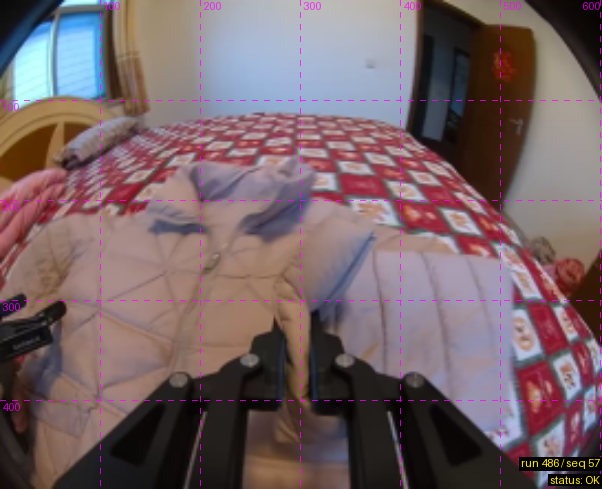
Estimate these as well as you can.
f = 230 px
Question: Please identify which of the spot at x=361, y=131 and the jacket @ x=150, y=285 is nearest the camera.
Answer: jacket @ x=150, y=285

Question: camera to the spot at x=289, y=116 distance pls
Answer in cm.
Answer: 102.8

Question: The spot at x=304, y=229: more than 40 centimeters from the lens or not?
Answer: No.

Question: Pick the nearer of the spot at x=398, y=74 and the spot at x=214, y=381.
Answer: spot at x=214, y=381

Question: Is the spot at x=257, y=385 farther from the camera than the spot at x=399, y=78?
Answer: No.

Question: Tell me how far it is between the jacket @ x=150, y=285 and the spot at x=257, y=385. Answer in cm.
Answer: 19.9

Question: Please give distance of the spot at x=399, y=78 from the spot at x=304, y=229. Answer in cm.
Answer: 221.1

